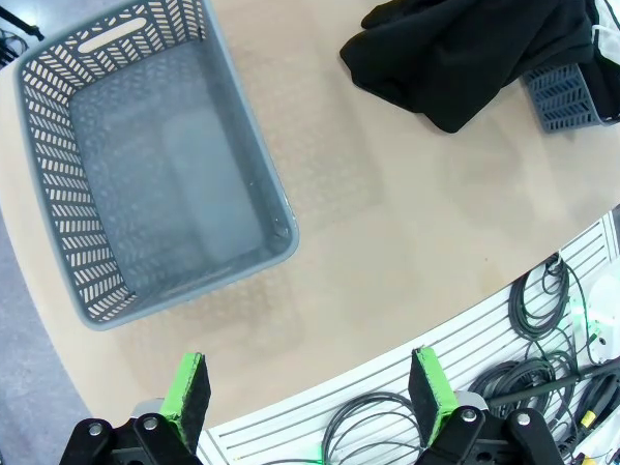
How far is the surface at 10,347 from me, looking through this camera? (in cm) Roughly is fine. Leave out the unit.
115

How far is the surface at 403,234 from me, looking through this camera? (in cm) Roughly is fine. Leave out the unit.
47

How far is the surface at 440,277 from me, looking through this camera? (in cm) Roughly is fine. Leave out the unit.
48

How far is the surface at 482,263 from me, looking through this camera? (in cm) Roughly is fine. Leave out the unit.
49

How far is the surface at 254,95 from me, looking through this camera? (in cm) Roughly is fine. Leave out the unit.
44

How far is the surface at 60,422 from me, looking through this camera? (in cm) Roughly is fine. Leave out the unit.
118

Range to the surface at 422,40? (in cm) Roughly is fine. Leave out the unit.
36

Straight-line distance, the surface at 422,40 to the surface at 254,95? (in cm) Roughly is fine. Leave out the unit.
21

